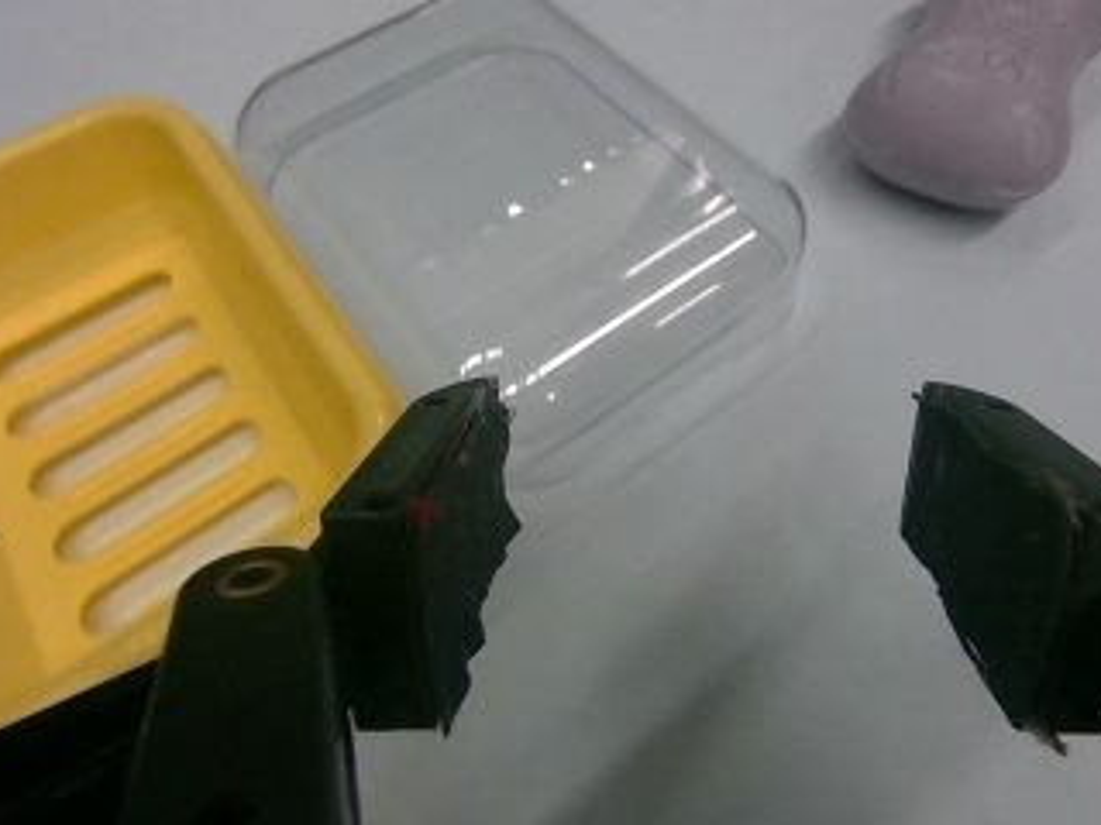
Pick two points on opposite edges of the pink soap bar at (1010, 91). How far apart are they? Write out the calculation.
Real size ~ 4.2 cm
Endpoints: (901, 45), (1072, 118)
Apparent size = sqrt((1072 - 901)**2 + (118 - 45)**2) = 186 px
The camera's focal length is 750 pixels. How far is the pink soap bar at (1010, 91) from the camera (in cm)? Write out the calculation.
Distance from the camera = focal length * real size / apparent size = 750 * 4.2 / 186 = 16.9 cm
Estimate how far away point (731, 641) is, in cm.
14.0
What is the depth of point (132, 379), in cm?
16.4
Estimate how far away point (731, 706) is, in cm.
13.4
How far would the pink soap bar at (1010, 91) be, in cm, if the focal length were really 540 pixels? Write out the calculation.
Distance from the camera = focal length * real size / apparent size = 540 * 4.2 / 186 = 12.2 cm
